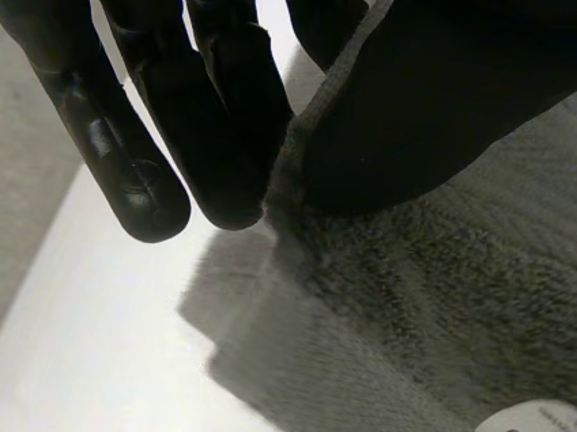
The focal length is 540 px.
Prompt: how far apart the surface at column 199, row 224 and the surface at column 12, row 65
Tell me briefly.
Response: Looks like 383 mm.

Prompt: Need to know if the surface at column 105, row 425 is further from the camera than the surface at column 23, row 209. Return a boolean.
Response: false

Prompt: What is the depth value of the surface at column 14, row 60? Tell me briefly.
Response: It's about 626 mm away.

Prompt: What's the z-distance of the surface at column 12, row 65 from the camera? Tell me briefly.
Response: Close to 625 mm.

